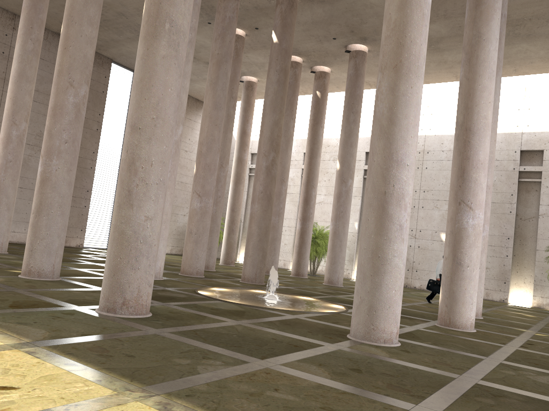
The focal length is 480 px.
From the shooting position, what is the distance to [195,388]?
14.2ft

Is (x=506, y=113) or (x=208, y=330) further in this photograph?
(x=506, y=113)

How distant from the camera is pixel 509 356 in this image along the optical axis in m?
8.07

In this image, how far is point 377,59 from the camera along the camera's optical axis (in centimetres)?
2200

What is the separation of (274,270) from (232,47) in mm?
8812

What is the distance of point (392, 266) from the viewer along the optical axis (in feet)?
25.4

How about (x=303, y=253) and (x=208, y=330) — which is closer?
(x=208, y=330)

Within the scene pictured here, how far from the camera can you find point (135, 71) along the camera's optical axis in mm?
7813

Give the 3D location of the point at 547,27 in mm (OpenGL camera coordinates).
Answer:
(9968, 6537, -17384)

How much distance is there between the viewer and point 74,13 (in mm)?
10984

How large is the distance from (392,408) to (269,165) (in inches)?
492

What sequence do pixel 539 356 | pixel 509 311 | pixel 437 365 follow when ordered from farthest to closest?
pixel 509 311
pixel 539 356
pixel 437 365

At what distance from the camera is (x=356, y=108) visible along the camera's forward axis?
2059 cm

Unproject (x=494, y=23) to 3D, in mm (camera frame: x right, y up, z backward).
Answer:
(5168, 4297, -11192)

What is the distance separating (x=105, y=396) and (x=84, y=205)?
23.3 m

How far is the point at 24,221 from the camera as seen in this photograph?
22.8 meters

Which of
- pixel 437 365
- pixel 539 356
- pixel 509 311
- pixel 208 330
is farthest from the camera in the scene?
pixel 509 311

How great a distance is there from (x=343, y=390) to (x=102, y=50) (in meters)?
24.6

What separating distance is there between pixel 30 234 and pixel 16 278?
99 centimetres

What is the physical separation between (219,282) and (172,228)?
16.2 metres

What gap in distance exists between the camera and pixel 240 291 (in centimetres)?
1324

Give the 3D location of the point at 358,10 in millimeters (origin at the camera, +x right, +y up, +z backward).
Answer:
(3168, 7333, -17840)

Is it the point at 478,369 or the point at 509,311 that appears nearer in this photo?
the point at 478,369
